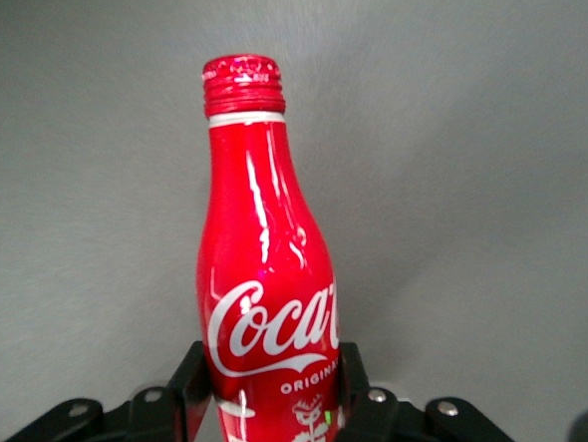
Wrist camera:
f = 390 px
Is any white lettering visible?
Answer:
Yes, there is.
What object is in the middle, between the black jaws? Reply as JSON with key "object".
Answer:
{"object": "Coca-Cola bottle"}
Nearer to camera: the point at (519, 282), or the bottle at (265, 317)?
Answer:
bottle at (265, 317)
Tell me how far into the scene the point at (514, 264) sits, measured from the camera. [mm] A rough figure will do. Number only.
Answer:
229
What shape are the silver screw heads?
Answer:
Round
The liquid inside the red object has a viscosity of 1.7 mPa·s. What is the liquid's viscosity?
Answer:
1.7 mPa·s
Measure how far the bottle at (265, 317) and the point at (437, 215) are from each other. [mm] A rough figure will do. Number only.
Answer:
143
